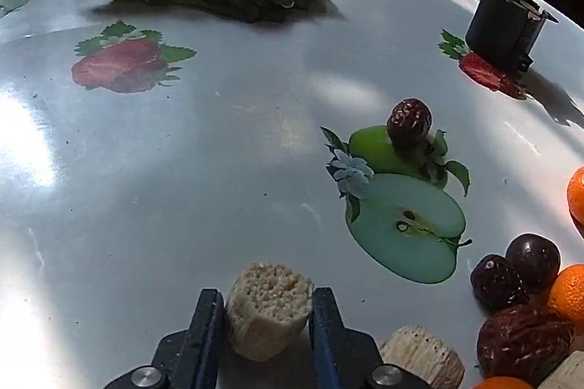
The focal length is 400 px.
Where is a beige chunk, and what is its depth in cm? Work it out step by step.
Pixel: (270, 299)
Opposite edges: (229, 294), (301, 330)
Span in the image = sqrt((301 - 229)**2 + (330 - 294)**2) = 80 px
Real span ~ 2.3 cm
Depth = focal length * real span / span in the image = 400 * 2.3 / 80 = 11.5 cm
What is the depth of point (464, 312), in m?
0.136
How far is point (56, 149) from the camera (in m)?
0.164
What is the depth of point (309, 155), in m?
0.178
